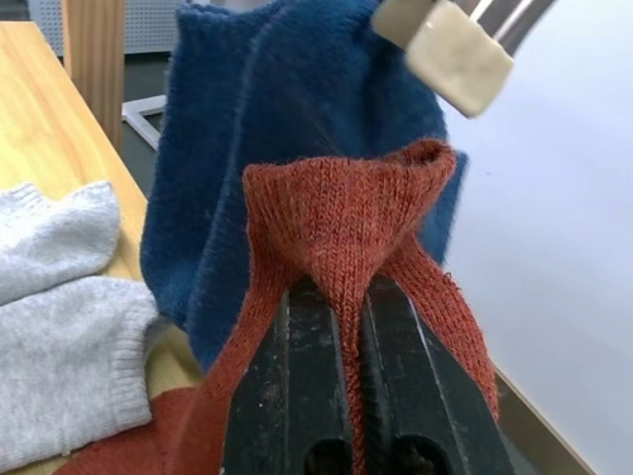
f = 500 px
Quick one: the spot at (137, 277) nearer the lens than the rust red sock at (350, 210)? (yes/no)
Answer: No
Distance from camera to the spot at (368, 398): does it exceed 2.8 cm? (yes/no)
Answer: Yes
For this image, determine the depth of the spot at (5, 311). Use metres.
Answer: Somewhere near 0.228 m.
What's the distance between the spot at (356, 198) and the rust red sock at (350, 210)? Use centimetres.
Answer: Around 0.3 cm.
